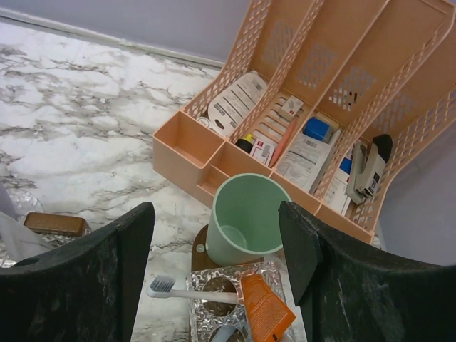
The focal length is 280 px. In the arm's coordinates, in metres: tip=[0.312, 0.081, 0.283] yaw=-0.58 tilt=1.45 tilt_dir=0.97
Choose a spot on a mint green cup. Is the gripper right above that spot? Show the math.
Mint green cup: pixel (245, 217)
Going straight down, the gripper lands at: (185, 277)
Offset right in the image ~ 0.075 m
Offset up in the image ~ 0.084 m
Image right, in the arm's axes = (cos(yaw), sin(yaw)) = (cos(-0.58), sin(-0.58)) = (0.836, -0.548)
Image up, in the arm's axes = (-sin(yaw), cos(yaw)) = (0.548, 0.836)
Move = offset right * image right + offset up * image up = 0.075 * (0.836, -0.548) + 0.084 * (0.548, 0.836) = (0.109, 0.029) m
Goal = tip + move = (0.312, 0.081) + (0.109, 0.029) = (0.421, 0.110) m
Length of the move = sqrt(0.109**2 + 0.029**2) = 0.113 m
Lined up (within 0.02 m)? 0.113 >= 0.02, so no
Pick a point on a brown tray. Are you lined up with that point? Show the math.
Brown tray: pixel (200, 251)
Going straight down, the gripper lands at: (185, 277)
Offset right in the image ~ 0.023 m
Offset up in the image ~ 0.049 m
Image right, in the arm's axes = (cos(yaw), sin(yaw)) = (cos(-0.58), sin(-0.58)) = (0.836, -0.548)
Image up, in the arm's axes = (-sin(yaw), cos(yaw)) = (0.548, 0.836)
Move = offset right * image right + offset up * image up = 0.023 * (0.836, -0.548) + 0.049 * (0.548, 0.836) = (0.046, 0.028) m
Goal = tip + move = (0.312, 0.081) + (0.046, 0.028) = (0.358, 0.109) m
Length of the move = sqrt(0.046**2 + 0.028**2) = 0.054 m
Lined up (within 0.02 m)? 0.054 >= 0.02, so no
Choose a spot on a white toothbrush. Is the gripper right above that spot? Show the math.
White toothbrush: pixel (187, 294)
Going straight down, the gripper lands at: (185, 277)
Offset right in the image ~ 0.000 m
Offset up in the image ~ -0.022 m
Image right, in the arm's axes = (cos(yaw), sin(yaw)) = (cos(-0.58), sin(-0.58)) = (0.836, -0.548)
Image up, in the arm's axes = (-sin(yaw), cos(yaw)) = (0.548, 0.836)
Move = offset right * image right + offset up * image up = 0.000 * (0.836, -0.548) + (-0.022) * (0.548, 0.836) = (-0.012, -0.018) m
Goal = tip + move = (0.312, 0.081) + (-0.012, -0.018) = (0.300, 0.063) m
Length of the move = sqrt((-0.012)**2 + (-0.018)**2) = 0.022 m
Lined up (within 0.02 m)? 0.022 >= 0.02, so no
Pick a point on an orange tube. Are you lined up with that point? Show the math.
Orange tube: pixel (267, 310)
Going straight down, the gripper lands at: (185, 277)
Offset right in the image ~ 0.071 m
Offset up in the image ~ -0.036 m
Image right, in the arm's axes = (cos(yaw), sin(yaw)) = (cos(-0.58), sin(-0.58)) = (0.836, -0.548)
Image up, in the arm's axes = (-sin(yaw), cos(yaw)) = (0.548, 0.836)
Move = offset right * image right + offset up * image up = 0.071 * (0.836, -0.548) + (-0.036) * (0.548, 0.836) = (0.040, -0.069) m
Goal = tip + move = (0.312, 0.081) + (0.040, -0.069) = (0.352, 0.012) m
Length of the move = sqrt(0.040**2 + (-0.069)**2) = 0.080 m
Lined up (within 0.02 m)? 0.080 >= 0.02, so no
